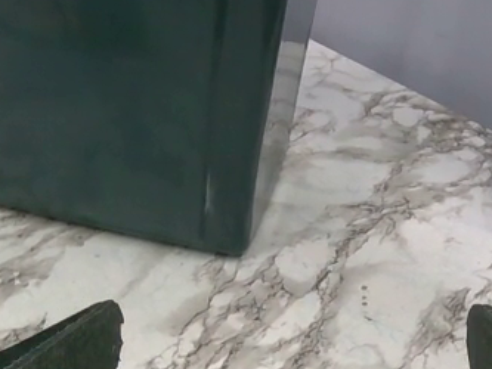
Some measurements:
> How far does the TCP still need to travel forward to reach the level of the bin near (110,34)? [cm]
~26.7 cm
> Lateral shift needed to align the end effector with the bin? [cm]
13.0 cm left
